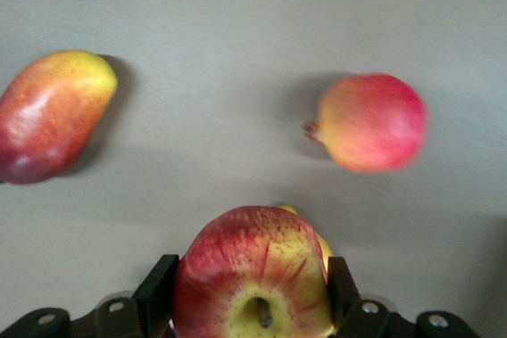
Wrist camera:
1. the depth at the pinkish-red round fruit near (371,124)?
In this image, the depth of the pinkish-red round fruit near (371,124) is roughly 22.5 cm.
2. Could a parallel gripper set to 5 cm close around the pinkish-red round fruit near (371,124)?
Nope
